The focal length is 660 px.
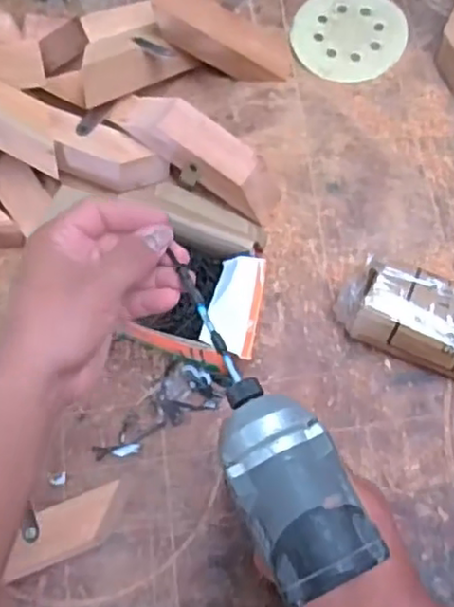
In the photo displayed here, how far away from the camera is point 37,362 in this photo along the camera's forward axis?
1.209 feet

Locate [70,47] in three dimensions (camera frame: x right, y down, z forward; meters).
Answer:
(-0.153, -0.250, 0.673)

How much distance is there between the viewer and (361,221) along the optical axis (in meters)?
0.633

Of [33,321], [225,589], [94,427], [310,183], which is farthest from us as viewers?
[310,183]

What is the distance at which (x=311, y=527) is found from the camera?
307 millimetres

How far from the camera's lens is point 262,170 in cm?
62.4

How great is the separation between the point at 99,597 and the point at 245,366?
0.228 m

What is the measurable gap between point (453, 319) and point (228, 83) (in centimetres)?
35.1

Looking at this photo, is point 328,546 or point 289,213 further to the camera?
point 289,213

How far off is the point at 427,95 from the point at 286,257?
230mm

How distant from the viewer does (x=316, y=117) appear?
67.6 cm

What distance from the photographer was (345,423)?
1.859 ft

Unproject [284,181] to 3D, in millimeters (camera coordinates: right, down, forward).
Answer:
(58, -120, 661)

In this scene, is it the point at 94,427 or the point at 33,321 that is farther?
the point at 94,427

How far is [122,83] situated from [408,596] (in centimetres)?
51.3

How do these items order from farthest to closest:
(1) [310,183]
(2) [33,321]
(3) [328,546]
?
(1) [310,183] > (2) [33,321] > (3) [328,546]

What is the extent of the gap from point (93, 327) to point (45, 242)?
0.062m

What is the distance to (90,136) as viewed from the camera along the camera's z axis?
2.108 ft

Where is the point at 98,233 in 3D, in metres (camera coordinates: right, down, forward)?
(-0.078, -0.042, 0.411)

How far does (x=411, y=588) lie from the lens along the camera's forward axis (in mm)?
369

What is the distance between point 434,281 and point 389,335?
6.0 centimetres

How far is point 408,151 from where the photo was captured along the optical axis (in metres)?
0.656
